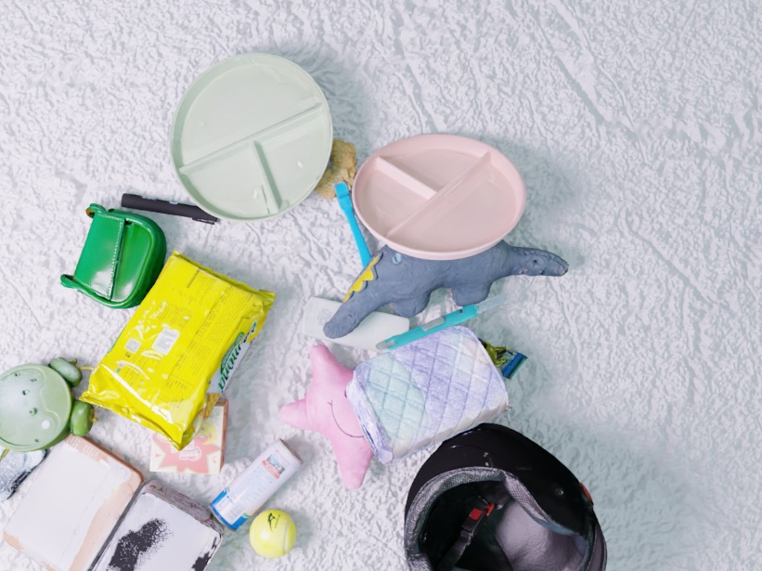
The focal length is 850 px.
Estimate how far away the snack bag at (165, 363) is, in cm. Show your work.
Edges: (221, 273), (130, 420)
True size across the view ≈ 22.4 cm
Apparent size = sqrt((221 - 130)^2 + (420 - 273)^2) = 173 px
Distance = focal length * true size / apparent size = 850 * 22.4 / 173 = 110.1 cm
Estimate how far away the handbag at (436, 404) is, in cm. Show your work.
Edges: (360, 427), (497, 368)
True size across the view ≈ 19.7 cm
Apparent size = sqrt((497 - 360)^2 + (427 - 368)^2) = 149 px
Distance = focal length * true size / apparent size = 850 * 19.7 / 149 = 112.4 cm
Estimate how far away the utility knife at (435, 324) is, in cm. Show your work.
Edges: (377, 349), (504, 298)
True size across the view ≈ 18.8 cm
Apparent size = sqrt((504 - 377)^2 + (349 - 298)^2) = 137 px
Distance = focal length * true size / apparent size = 850 * 18.8 / 137 = 116.6 cm
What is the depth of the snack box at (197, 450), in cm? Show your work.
Edges: (152, 436), (225, 436)
True size across the view ≈ 9.9 cm
Apparent size = 225 - 152 = 73 px
Distance = focal length * true size / apparent size = 850 * 9.9 / 73 = 115.3 cm
